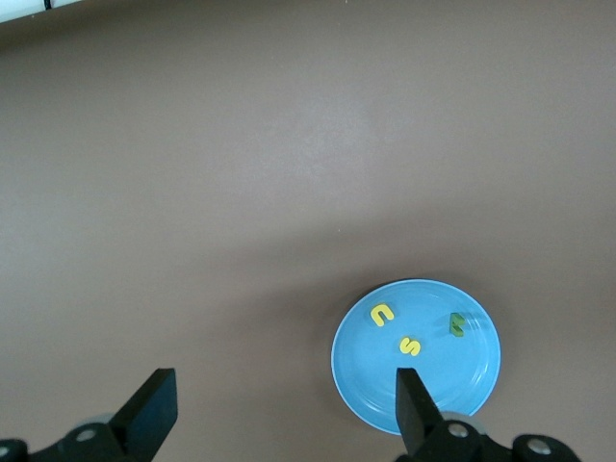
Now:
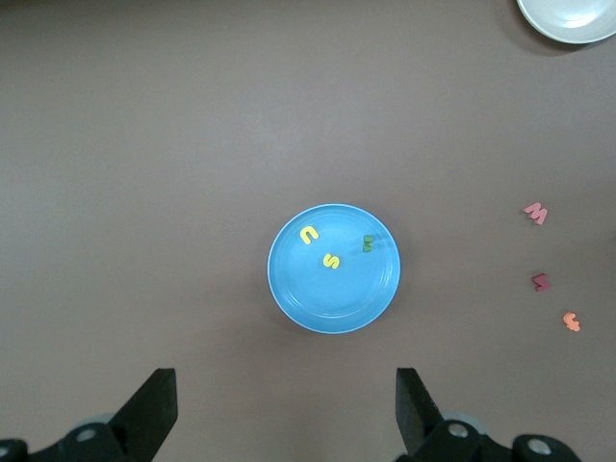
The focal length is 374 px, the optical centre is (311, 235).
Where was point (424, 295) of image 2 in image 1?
[529, 388]
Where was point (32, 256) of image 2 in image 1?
[49, 338]
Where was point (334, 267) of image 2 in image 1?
[414, 353]
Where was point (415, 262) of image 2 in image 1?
[517, 346]
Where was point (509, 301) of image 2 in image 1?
out of view
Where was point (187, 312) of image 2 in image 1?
[231, 404]
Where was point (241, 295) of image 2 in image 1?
[296, 386]
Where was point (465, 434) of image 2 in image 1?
on the gripper
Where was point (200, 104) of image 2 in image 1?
[243, 154]
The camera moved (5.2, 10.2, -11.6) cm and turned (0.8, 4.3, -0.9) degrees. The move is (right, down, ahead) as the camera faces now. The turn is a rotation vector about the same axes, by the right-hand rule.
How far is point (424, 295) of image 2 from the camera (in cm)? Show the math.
In image 1: (529, 388)
Lens distortion: small
Without the rotation = (529, 388) rotated by (-0.8, -4.3, 0.9) degrees = (492, 391)
Disparity in y = 391 - 295 = 96 px
Pixels from centre = 391 - 235 = 156 px
Depth = (focal length · move down - pixels from centre · move ahead) / disparity = (374 · 10.2 - 156 · (-11.6)) / 96 = (3814.8 - (-1809.6)) / 96 = 5624.4 / 96 = 58.6 cm
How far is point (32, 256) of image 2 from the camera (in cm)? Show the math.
In image 1: (49, 338)
Lens distortion: small
Without the rotation = (49, 338) rotated by (-0.8, -4.3, 0.9) degrees = (2, 345)
Disparity in y = 345 - 256 = 89 px
Pixels from centre = 345 - 235 = 110 px
Depth = (focal length · move down - pixels from centre · move ahead) / disparity = (374 · 10.2 - 110 · (-11.6)) / 89 = (3814.8 - (-1276)) / 89 = 5090.8 / 89 = 57.2 cm
